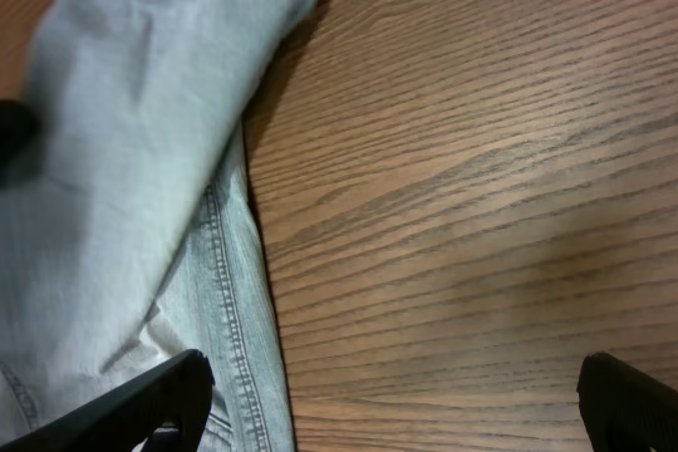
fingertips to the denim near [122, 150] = 0.25 meters
